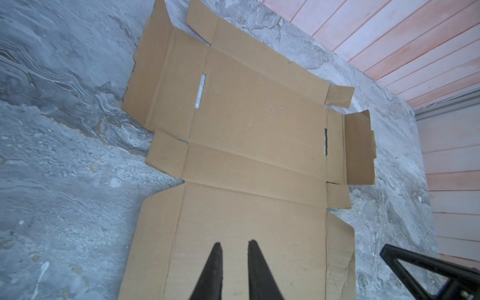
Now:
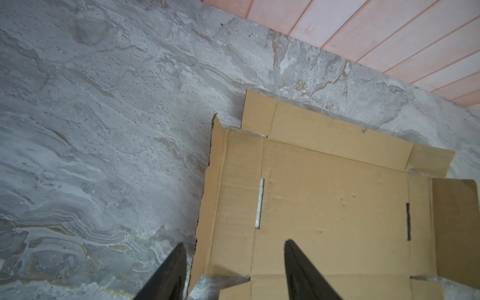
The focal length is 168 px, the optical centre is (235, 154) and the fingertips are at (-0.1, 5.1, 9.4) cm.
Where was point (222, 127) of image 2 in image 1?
[171, 24]
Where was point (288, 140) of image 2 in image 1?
[229, 54]
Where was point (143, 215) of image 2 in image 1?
[91, 68]
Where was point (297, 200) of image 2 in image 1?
[233, 99]
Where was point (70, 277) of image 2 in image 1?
[10, 95]
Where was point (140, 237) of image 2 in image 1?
[86, 84]
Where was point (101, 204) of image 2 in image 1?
[51, 47]
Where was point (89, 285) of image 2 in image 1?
[30, 107]
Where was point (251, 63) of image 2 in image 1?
out of view
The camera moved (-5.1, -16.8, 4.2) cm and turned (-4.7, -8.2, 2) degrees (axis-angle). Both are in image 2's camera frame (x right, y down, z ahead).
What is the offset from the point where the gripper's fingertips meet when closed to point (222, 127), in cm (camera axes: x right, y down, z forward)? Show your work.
Same point in image 1: (171, 24)
Lens distortion: small, but non-square pixels can throw off triangulation
Depth ~ 19.9 cm
Right of the camera ~ -1.5 cm
Down from the camera ~ -3.0 cm
From the fingertips = (right, down, depth) - fingertips = (-1.5, -3.0, 19.9) - (-0.1, 5.1, 9.4) = (-1.4, -8.1, 10.5) cm
If I closed now, would that point be between the fingertips? no
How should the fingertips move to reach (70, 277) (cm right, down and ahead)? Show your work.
Same point in image 1: (10, 95)
Lens distortion: small
Corrected for the turn = (10, 95) rotated by (4.7, 8.2, -2) degrees = (60, 96)
Parallax in y = 96 - 277 = -181 px
Pixels from centre = 96 - 154 = -58 px
Depth = (focal length * move down - pixels from centre * move ahead) / parallax = (168 * (-16.8) - (-58) * 4.2) / (-181) = (-2822.4 - (-243.6)) / (-181) = -2578.8 / (-181) = 14.2 cm
Right of the camera ~ -14.0 cm
Down from the camera ~ 9.7 cm
From the fingertips = (right, down, depth) - fingertips = (-14.0, 9.7, 14.2) - (-0.1, 5.1, 9.4) = (-13.9, 4.6, 4.8) cm
If I closed now, would that point be between the fingertips? no
